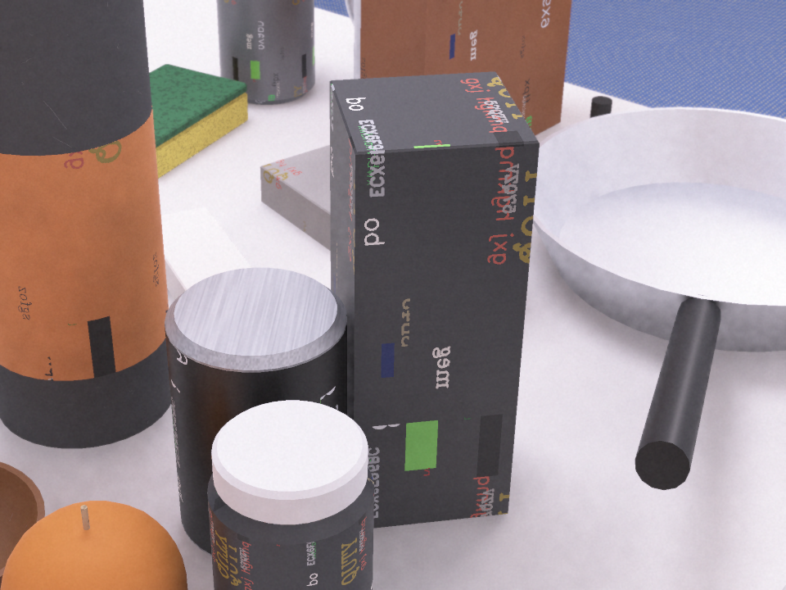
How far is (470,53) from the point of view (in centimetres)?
84.9

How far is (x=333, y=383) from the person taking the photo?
0.546 m

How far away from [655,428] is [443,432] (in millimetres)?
90

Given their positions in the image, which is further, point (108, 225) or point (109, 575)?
point (108, 225)

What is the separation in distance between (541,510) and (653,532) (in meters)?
0.051

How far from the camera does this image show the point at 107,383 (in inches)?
24.79

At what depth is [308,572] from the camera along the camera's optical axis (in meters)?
0.474

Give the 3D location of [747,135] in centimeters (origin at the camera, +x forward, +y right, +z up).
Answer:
(87.5, 23.0, 10.3)

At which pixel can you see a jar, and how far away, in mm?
(291, 501), 458 mm

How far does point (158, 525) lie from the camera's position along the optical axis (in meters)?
0.522

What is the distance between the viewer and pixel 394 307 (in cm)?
53.9

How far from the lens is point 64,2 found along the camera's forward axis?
1.743 feet

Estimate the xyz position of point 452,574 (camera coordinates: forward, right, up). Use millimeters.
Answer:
(577, 25, -120)

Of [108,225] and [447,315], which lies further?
[108,225]

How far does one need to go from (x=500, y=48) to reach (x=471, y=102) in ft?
1.131

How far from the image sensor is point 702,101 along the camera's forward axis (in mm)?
2572

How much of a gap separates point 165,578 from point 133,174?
18.3 cm

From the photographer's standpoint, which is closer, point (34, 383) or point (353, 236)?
point (353, 236)
